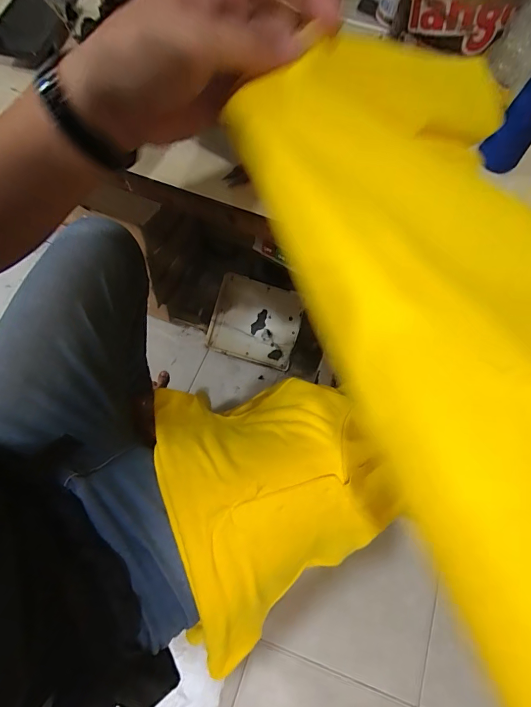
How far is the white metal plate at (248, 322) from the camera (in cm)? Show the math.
Edges: (214, 309), (298, 334)
Actual size ~ 25.7 cm
Size in pixels = sqrt((298 - 214)**2 + (334 - 309)**2) = 88 px
Focal length ~ 380 px
Distance = focal length * actual size / size in pixels = 380 * 25.7 / 88 = 111.0 cm
